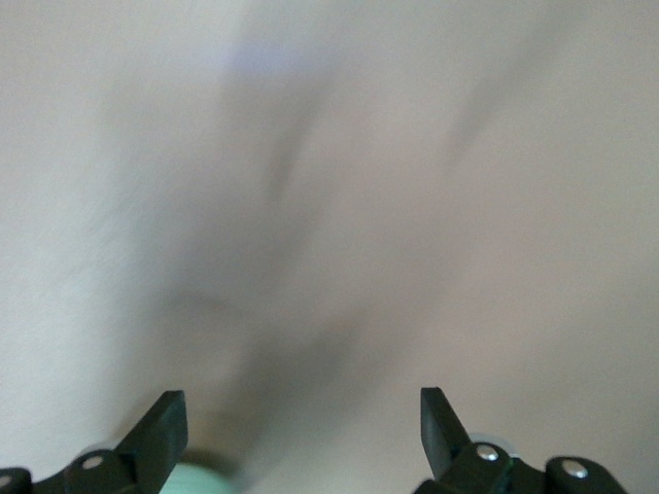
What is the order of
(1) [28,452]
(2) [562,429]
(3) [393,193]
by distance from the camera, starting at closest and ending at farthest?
(3) [393,193] < (1) [28,452] < (2) [562,429]

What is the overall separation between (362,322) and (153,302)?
0.133 meters

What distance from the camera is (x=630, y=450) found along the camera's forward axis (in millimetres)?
404

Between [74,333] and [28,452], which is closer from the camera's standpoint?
[74,333]

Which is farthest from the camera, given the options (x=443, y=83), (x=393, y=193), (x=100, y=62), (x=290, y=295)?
(x=290, y=295)

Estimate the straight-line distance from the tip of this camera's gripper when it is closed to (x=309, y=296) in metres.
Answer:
0.095

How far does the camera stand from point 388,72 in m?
0.196

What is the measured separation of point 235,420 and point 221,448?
1.27 inches

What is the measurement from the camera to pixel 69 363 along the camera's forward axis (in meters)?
0.247

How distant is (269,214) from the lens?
0.726ft

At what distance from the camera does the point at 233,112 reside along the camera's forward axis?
19.2 cm

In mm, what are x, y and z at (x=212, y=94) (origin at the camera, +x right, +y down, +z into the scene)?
(-56, -73, 187)

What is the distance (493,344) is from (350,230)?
15.7 cm

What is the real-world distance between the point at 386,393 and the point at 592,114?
0.235m

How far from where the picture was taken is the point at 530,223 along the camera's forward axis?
0.841 feet

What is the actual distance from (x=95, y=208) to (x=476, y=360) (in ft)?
0.917

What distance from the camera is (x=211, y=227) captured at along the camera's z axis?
0.718 feet

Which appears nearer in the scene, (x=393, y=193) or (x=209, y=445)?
(x=393, y=193)

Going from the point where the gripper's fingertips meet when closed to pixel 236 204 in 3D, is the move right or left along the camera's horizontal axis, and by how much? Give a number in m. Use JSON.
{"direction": "left", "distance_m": 0.041}

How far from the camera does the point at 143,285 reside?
22.9 centimetres

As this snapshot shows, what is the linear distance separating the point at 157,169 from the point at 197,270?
6.2 cm

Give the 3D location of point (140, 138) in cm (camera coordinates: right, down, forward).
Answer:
(-9.2, -5.3, 19.0)

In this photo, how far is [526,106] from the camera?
0.712ft

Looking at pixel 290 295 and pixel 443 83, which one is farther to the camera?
pixel 290 295

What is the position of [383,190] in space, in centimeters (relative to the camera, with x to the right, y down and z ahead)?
(2.9, -3.3, 22.6)

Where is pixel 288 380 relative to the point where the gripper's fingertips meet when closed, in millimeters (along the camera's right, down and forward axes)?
(-21, 36, 125)

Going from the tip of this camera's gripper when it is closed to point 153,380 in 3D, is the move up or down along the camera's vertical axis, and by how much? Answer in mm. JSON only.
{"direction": "down", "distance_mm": 29}
